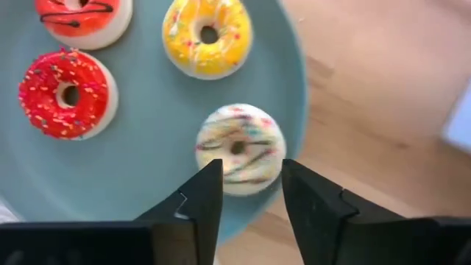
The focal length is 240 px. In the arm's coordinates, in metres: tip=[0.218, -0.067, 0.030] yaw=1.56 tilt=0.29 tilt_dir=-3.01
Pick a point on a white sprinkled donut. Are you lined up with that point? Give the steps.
White sprinkled donut: pixel (239, 146)
Going straight down, the gripper lands at: (255, 163)
Offset right in the image ≈ -0.009 m
Offset up in the image ≈ 0.009 m
Image right, in the arm's axes = (cos(yaw), sin(yaw)) = (cos(1.56), sin(1.56)) = (0.011, 1.000)
Image up, in the arm's axes = (-sin(yaw), cos(yaw)) = (-1.000, 0.011)
Move = offset right × image right + offset up × image up = -0.009 × (0.011, 1.000) + 0.009 × (-1.000, 0.011) = (-0.009, -0.009) m
Target = tip + move = (0.218, -0.067) + (-0.009, -0.009) = (0.209, -0.076) m
Distance to move = √((-0.009)² + (-0.009)²) = 0.013 m
Lined up (within 0.02 m)? 0.013 < 0.02, so yes
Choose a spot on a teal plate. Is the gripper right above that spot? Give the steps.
Teal plate: pixel (147, 125)
Going straight down, the gripper lands at: (255, 163)
Offset right in the image ≈ -0.066 m
Offset up in the image ≈ 0.019 m
Image right, in the arm's axes = (cos(yaw), sin(yaw)) = (cos(1.56), sin(1.56)) = (0.011, 1.000)
Image up, in the arm's axes = (-sin(yaw), cos(yaw)) = (-1.000, 0.011)
Move = offset right × image right + offset up × image up = -0.066 × (0.011, 1.000) + 0.019 × (-1.000, 0.011) = (-0.020, -0.066) m
Target = tip + move = (0.218, -0.067) + (-0.020, -0.066) = (0.198, -0.133) m
Distance to move = √((-0.020)² + (-0.066)²) = 0.069 m
Lined up (within 0.02 m)? 0.069 ≥ 0.02, so no
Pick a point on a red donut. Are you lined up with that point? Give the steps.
Red donut: pixel (68, 92)
Going straight down, the gripper lands at: (255, 163)
Offset right in the image ≈ -0.106 m
Offset up in the image ≈ 0.039 m
Image right, in the arm's axes = (cos(yaw), sin(yaw)) = (cos(1.56), sin(1.56)) = (0.011, 1.000)
Image up, in the arm's axes = (-sin(yaw), cos(yaw)) = (-1.000, 0.011)
Move = offset right × image right + offset up × image up = -0.106 × (0.011, 1.000) + 0.039 × (-1.000, 0.011) = (-0.040, -0.106) m
Target = tip + move = (0.218, -0.067) + (-0.040, -0.106) = (0.178, -0.173) m
Distance to move = √((-0.040)² + (-0.106)²) = 0.113 m
Lined up (within 0.02 m)? 0.113 ≥ 0.02, so no
